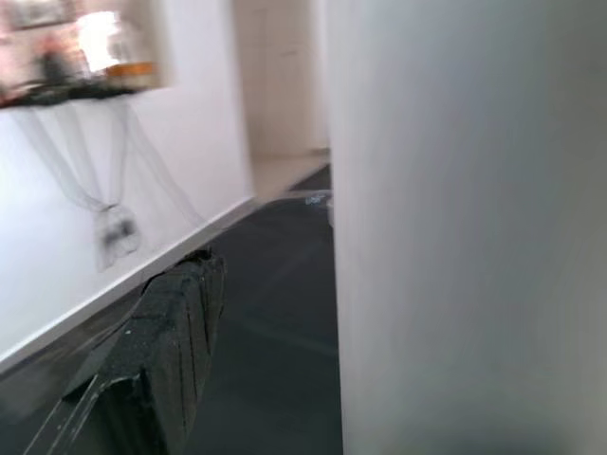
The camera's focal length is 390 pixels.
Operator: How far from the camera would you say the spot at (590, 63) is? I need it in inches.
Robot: 2.4 in
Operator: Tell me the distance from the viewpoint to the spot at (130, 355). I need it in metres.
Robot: 0.063 m
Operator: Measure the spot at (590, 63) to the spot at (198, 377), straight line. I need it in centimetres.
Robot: 8.9 cm
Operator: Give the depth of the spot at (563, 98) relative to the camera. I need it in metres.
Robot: 0.063 m
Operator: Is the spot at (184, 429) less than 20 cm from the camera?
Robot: yes
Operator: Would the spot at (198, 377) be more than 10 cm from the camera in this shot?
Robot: no
